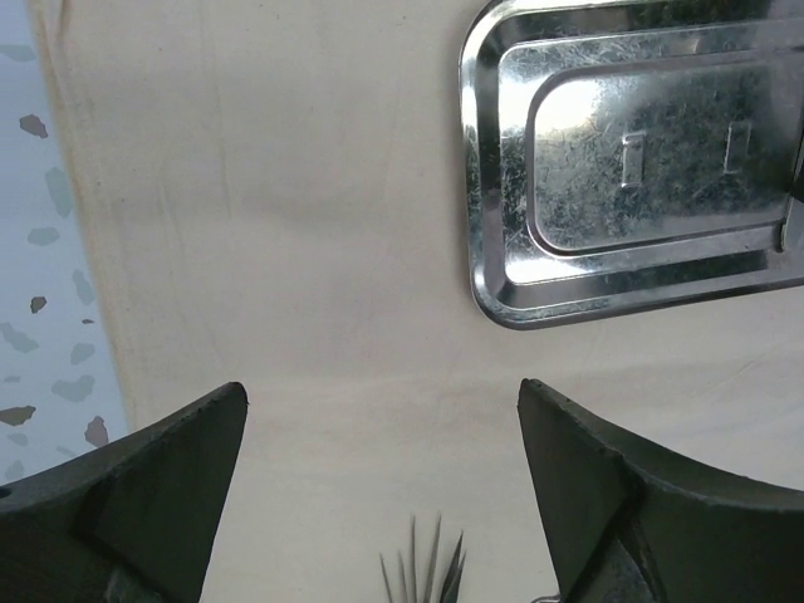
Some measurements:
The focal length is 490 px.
L/R offset to the steel tray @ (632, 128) from the tips?
Right 12.3 cm.
Report the distance the steel tray lies ahead of the fingertips along the gripper's heading.
15.2 cm.
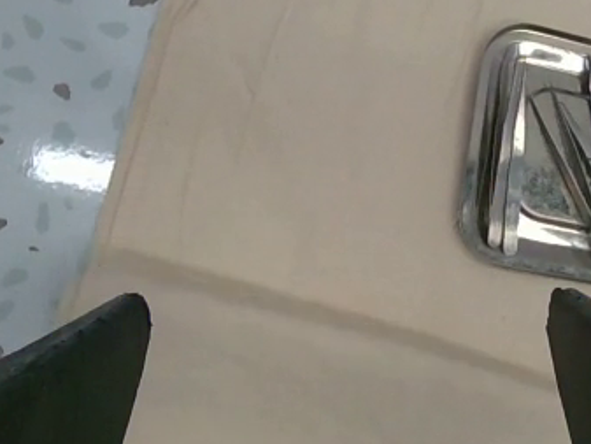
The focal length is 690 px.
L/R offset to the small shiny rectangular steel tray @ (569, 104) from the tips?
Right 13.6 cm.
Report the distance the small shiny rectangular steel tray lies ahead of the fingertips along the gripper's heading.
27.6 cm.
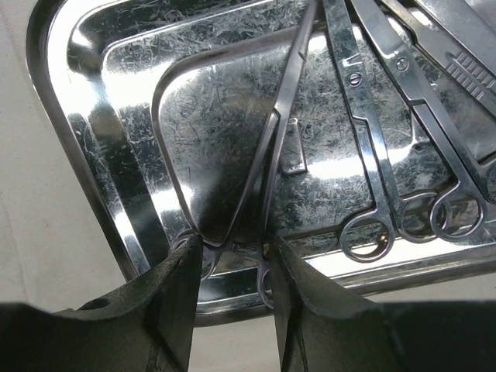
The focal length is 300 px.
L/R offset to the small shiny rectangular steel tray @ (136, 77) from the tips?
Left 4.1 cm.
Report the distance the small shiny rectangular steel tray lies ahead of the fingertips along the gripper's heading.
3.9 cm.
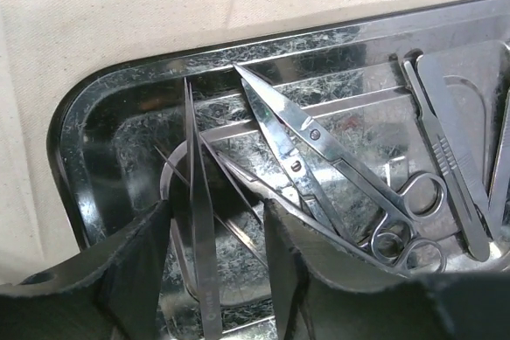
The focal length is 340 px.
L/R offset to the small shiny rectangular steel tray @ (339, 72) from the tips?
Right 5.5 cm.
Report the distance the small shiny rectangular steel tray lies ahead of the fingertips along the gripper's heading.
4.6 cm.
